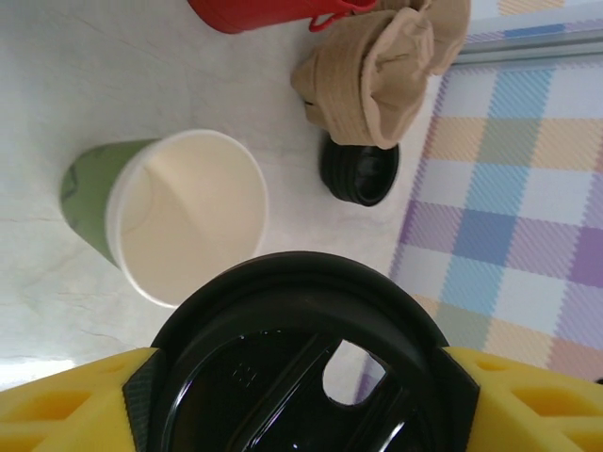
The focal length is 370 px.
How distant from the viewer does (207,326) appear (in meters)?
0.085

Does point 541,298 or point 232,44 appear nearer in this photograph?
point 232,44

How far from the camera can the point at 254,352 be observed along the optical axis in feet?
0.302

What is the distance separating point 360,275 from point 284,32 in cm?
32.2

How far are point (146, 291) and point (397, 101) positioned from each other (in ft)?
1.014

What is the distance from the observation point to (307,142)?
15.93 inches

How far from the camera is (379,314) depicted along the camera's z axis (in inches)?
3.50

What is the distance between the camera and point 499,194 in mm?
646

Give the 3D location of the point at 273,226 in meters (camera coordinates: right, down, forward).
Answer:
(-0.023, -0.001, 0.387)

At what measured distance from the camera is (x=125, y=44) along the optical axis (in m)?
0.239

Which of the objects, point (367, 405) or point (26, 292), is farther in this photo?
point (26, 292)

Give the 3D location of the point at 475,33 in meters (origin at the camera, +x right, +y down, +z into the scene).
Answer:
(0.325, -0.352, 0.665)

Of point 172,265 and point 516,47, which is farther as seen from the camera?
point 516,47

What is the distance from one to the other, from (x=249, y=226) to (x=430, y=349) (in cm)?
14.2

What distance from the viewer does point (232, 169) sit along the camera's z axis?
20.5 centimetres

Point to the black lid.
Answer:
[283, 330]

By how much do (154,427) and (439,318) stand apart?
0.658 m

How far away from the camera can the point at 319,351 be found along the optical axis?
0.091m
